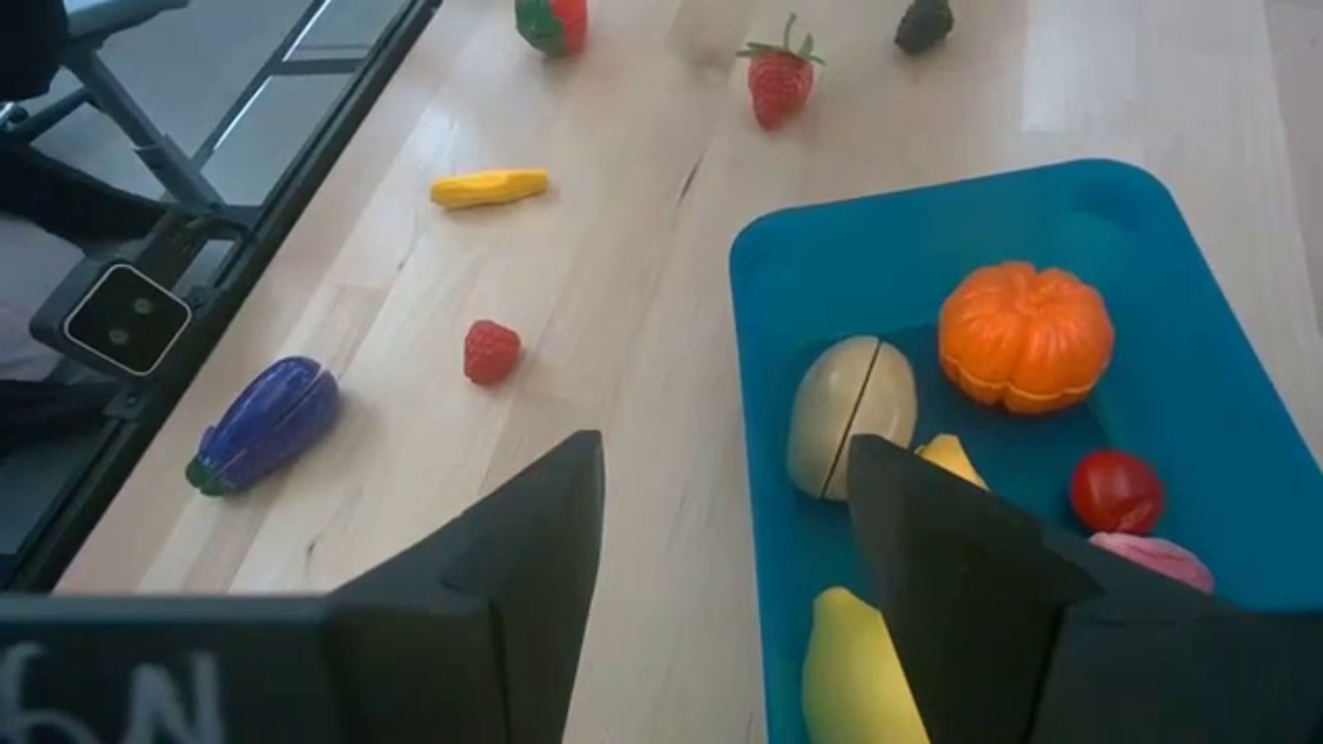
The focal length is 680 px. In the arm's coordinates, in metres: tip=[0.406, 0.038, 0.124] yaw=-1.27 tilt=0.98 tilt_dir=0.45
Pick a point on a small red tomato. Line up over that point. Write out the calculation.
Small red tomato: pixel (1117, 490)
Where the gripper would land: (781, 654)
Offset right in the picture ≈ 0.106 m
Offset up in the picture ≈ 0.038 m
Picture right, in the arm's axes = (cos(yaw), sin(yaw)) = (cos(-1.27), sin(-1.27)) = (0.296, -0.955)
Picture up, in the arm's axes = (-sin(yaw), cos(yaw)) = (0.955, 0.296)
Move = offset right · picture right + offset up · picture up = 0.106 · (0.296, -0.955) + 0.038 · (0.955, 0.296) = (0.068, -0.090) m
New position = tip + move = (0.406, 0.038) + (0.068, -0.090) = (0.474, -0.052) m
Distance to move = √(0.068² + (-0.090)²) = 0.113 m
Lined up already (within 0.02 m)? 0.113 ≥ 0.02, so no
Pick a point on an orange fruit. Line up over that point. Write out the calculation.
Orange fruit: pixel (1028, 335)
Where the gripper would land: (781, 654)
Offset right in the picture ≈ 0.088 m
Offset up in the picture ≈ 0.081 m
Picture right, in the arm's axes = (cos(yaw), sin(yaw)) = (cos(-1.27), sin(-1.27)) = (0.296, -0.955)
Picture up, in the arm's axes = (-sin(yaw), cos(yaw)) = (0.955, 0.296)
Move = offset right · picture right + offset up · picture up = 0.088 · (0.296, -0.955) + 0.081 · (0.955, 0.296) = (0.103, -0.060) m
New position = tip + move = (0.406, 0.038) + (0.103, -0.060) = (0.509, -0.022) m
Distance to move = √(0.103² + (-0.060)²) = 0.119 m
Lined up already (within 0.02 m)? 0.119 ≥ 0.02, so no
